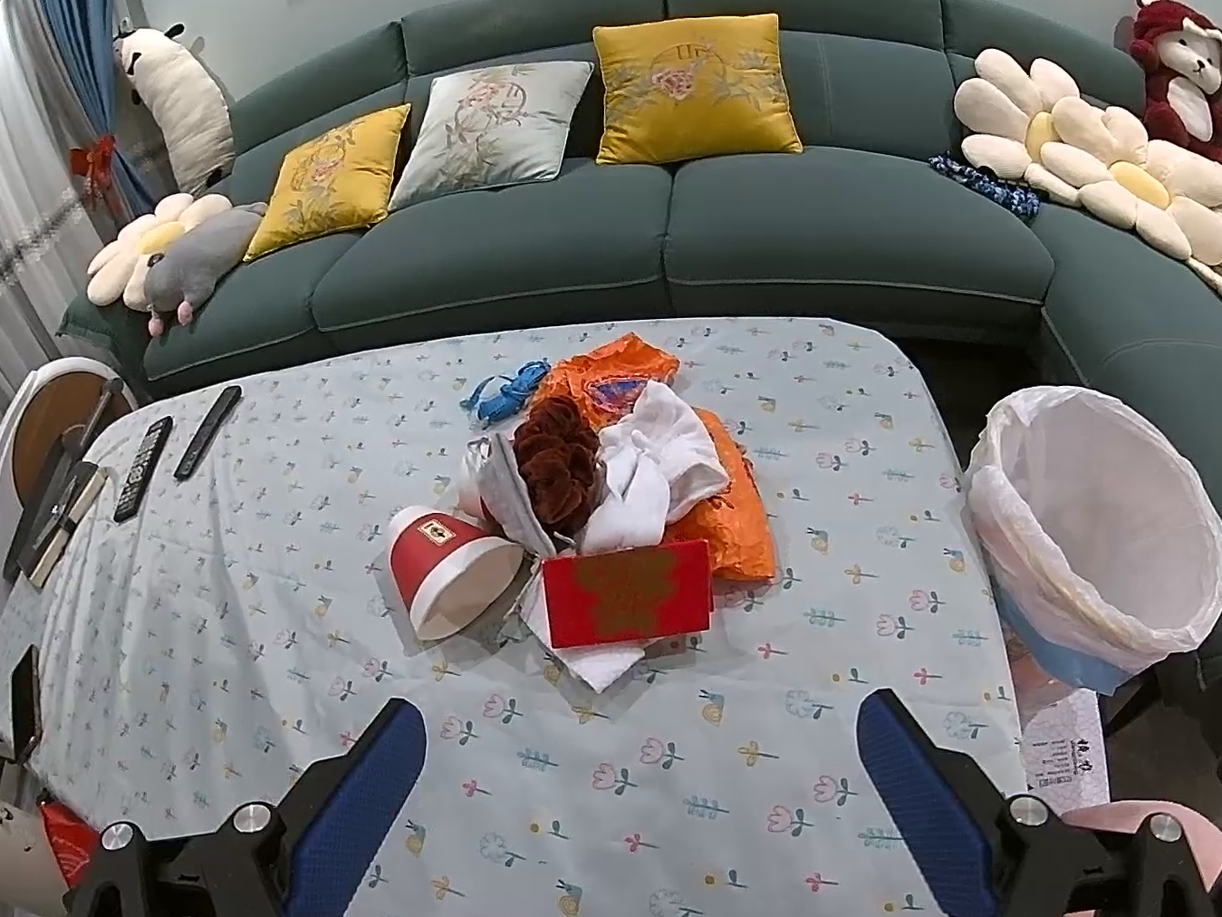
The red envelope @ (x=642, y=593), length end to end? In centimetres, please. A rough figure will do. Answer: About 9 centimetres
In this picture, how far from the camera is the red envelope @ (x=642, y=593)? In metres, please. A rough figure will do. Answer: About 0.30 metres
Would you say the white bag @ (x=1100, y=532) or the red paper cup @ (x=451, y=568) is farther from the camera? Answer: The white bag
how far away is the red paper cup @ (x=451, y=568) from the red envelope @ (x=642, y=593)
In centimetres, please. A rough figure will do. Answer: About 12 centimetres
